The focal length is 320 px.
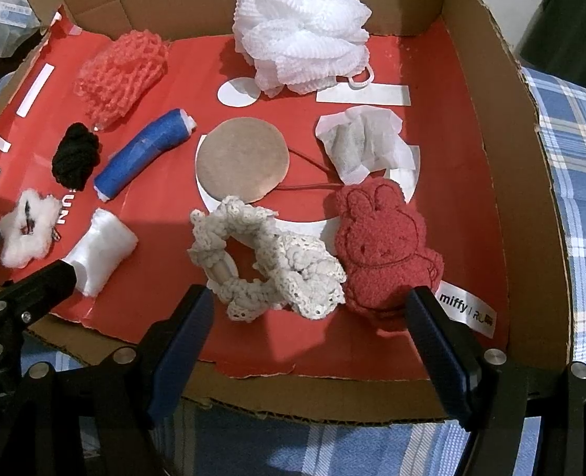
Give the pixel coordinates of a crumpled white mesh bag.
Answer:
[362,142]

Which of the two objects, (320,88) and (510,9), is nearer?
(320,88)

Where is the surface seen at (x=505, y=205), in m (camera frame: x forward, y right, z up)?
(0.118, 0.092, 0.012)

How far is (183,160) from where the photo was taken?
0.19 metres

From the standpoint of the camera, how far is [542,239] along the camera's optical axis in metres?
0.09

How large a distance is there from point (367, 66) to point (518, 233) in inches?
6.32

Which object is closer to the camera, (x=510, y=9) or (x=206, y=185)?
(x=206, y=185)

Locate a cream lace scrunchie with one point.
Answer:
(268,257)

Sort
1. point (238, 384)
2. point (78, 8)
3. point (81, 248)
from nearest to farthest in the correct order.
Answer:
point (238, 384)
point (81, 248)
point (78, 8)

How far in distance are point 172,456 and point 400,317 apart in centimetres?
13.6

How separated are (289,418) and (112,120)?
0.734 ft

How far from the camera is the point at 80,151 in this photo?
18.0cm

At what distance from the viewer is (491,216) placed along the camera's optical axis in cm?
13.0

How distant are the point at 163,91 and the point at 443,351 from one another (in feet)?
0.82

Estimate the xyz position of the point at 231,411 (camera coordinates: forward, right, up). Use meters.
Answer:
(0.140, -0.030, -0.086)

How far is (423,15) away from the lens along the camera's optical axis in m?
0.19

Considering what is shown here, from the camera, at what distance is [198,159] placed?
0.604 ft

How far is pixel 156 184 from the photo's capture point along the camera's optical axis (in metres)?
0.19

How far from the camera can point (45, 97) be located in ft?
0.68

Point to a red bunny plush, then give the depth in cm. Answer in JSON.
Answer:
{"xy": [383, 250], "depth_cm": 12.9}
